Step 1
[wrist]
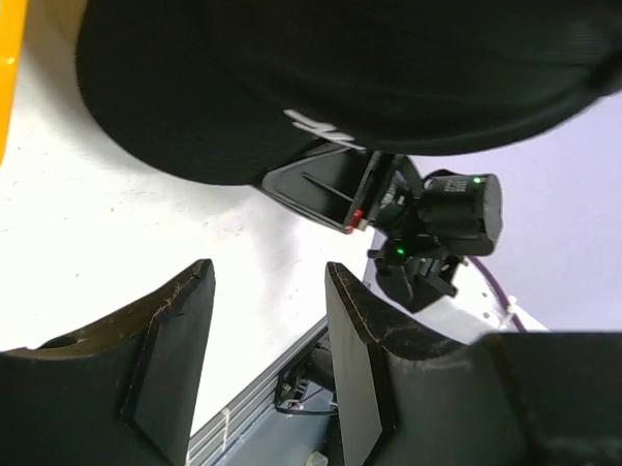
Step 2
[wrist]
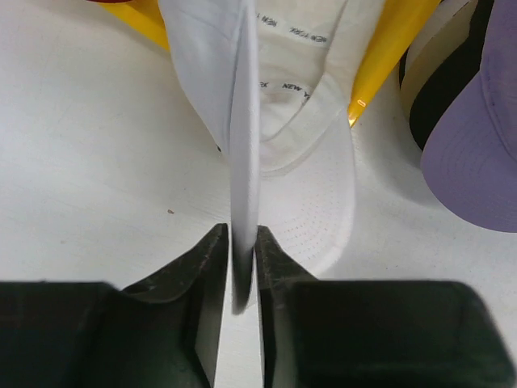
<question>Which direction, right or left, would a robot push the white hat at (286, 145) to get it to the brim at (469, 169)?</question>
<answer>right</answer>
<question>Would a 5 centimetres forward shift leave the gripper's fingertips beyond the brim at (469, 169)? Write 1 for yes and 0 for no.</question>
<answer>0</answer>
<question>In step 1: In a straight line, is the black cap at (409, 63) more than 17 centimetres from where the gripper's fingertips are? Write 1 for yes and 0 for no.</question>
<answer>0</answer>
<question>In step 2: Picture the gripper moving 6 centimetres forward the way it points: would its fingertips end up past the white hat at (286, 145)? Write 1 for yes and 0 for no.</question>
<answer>0</answer>
